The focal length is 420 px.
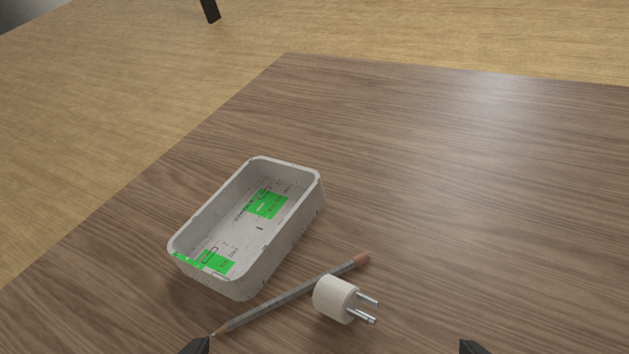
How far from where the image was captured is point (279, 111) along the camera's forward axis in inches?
19.65

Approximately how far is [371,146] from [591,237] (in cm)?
19.7

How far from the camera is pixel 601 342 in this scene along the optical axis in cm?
24.1

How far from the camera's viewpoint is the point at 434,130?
0.41m

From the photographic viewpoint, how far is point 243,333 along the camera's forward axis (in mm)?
294

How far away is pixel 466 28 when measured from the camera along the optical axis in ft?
6.67

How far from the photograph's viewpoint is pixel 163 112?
2.05 m

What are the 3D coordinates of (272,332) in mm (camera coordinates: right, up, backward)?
(-29, -107, -289)

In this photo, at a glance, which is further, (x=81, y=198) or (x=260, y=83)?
(x=81, y=198)

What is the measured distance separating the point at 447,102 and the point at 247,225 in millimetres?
244

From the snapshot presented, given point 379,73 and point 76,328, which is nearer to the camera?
point 76,328

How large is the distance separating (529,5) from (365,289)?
2242 mm

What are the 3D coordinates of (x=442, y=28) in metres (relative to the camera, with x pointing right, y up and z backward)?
(0.636, 0.738, -2.086)

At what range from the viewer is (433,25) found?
213.0 centimetres

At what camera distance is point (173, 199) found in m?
0.42

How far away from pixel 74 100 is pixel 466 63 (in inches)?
82.44

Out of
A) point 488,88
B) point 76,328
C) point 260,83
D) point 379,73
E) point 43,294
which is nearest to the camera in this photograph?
point 76,328
